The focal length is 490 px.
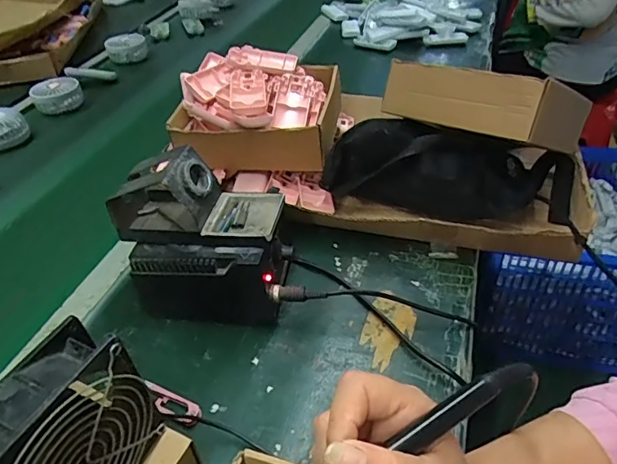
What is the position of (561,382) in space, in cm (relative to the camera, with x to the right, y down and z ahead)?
(67.2, 40.0, 129.3)

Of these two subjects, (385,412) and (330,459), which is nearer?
(330,459)

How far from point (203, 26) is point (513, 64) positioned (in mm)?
882

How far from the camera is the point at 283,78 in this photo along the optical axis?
2.151 feet

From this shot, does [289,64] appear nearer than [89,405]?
No

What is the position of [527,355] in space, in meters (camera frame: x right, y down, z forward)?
(0.581, 0.328, 1.292)

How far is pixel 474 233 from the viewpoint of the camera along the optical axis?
1.824ft

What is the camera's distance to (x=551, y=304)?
3.857ft

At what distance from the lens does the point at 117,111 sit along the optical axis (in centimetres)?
106.6

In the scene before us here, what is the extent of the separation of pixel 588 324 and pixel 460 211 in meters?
0.804

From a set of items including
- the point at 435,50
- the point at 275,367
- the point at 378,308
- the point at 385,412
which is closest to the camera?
the point at 385,412

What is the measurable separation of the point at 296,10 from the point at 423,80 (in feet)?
2.899

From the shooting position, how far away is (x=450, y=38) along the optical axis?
1107 millimetres

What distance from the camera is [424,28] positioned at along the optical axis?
113.9cm

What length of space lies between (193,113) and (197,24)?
2.564 feet

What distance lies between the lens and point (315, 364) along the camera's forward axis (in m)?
0.476

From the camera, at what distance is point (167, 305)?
52.4cm

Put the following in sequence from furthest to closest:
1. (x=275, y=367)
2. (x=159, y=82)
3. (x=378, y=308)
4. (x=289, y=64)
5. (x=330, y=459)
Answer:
(x=159, y=82), (x=289, y=64), (x=378, y=308), (x=275, y=367), (x=330, y=459)

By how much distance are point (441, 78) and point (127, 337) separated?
0.469 m

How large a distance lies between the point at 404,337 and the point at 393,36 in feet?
2.826

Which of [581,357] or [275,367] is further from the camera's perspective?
[581,357]

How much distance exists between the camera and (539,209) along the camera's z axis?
628 mm

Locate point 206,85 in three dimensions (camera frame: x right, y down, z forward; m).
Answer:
(-0.144, -0.207, 0.687)
